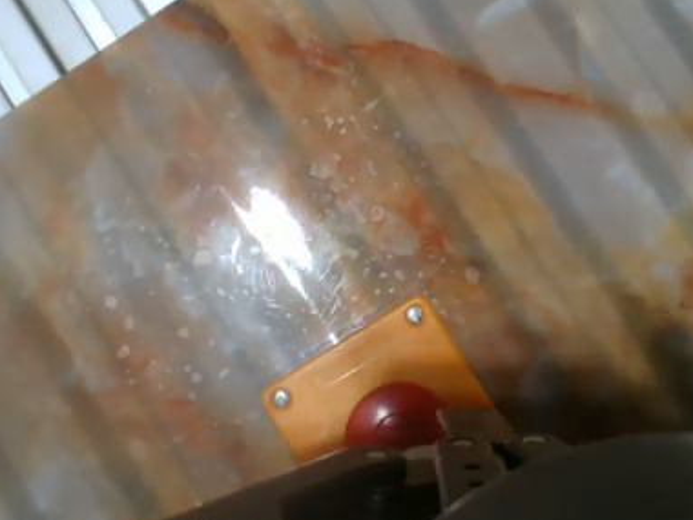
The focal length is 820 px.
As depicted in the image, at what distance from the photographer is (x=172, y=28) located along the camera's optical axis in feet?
1.231

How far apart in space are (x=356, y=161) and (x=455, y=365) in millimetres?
114

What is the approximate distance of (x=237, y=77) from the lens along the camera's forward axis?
37.4 cm

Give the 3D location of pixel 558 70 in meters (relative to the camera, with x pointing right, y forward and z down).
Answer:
(0.098, 0.379, -0.087)

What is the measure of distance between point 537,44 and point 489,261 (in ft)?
0.338

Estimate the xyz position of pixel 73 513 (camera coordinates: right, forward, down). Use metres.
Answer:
(-0.119, 0.361, 0.110)

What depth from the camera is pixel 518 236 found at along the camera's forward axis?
0.374 meters

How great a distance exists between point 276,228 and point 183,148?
56 millimetres

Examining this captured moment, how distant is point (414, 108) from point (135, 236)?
13.9 centimetres

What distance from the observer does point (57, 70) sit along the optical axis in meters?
0.374

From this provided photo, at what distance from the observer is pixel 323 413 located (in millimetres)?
302

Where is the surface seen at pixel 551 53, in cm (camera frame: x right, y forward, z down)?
(9.4, 38.0, -9.5)

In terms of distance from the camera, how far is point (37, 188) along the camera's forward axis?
1.210 feet

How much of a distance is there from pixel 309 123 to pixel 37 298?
145mm

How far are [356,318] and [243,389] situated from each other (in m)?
0.059

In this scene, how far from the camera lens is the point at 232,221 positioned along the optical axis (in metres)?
0.371

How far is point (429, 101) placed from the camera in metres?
0.376

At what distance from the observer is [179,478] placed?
363mm
